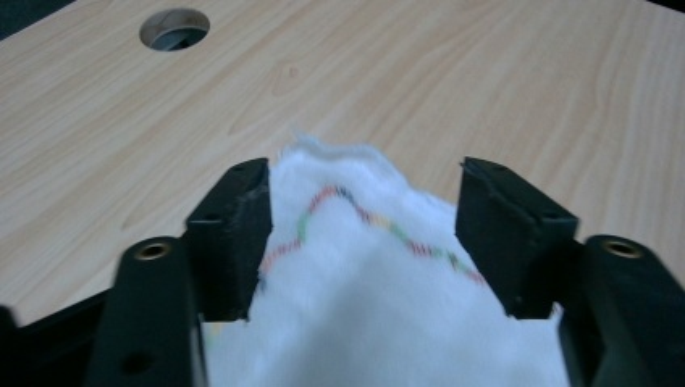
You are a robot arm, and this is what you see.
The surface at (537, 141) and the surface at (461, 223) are 13.6 centimeters apart.
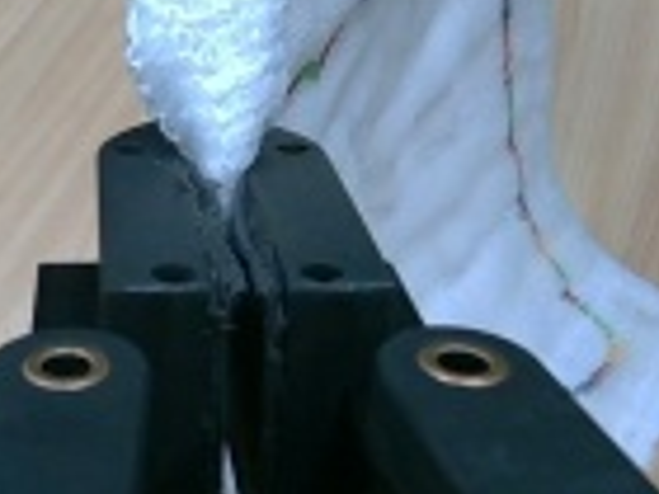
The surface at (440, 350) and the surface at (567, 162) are 37.4 centimeters apart.
